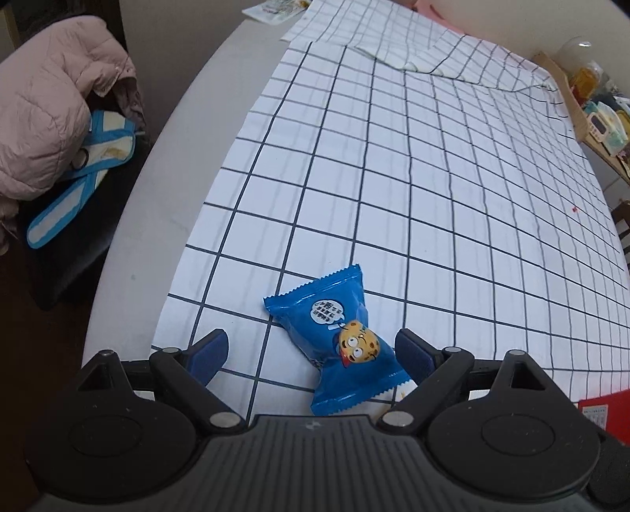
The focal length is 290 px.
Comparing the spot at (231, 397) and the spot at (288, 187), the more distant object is the spot at (288, 187).
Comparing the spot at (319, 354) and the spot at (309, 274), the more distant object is the spot at (309, 274).
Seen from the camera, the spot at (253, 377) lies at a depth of 18 cm.
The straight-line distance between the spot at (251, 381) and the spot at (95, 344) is 12 cm.
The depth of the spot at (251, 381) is 18 cm.
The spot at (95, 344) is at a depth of 16 cm.
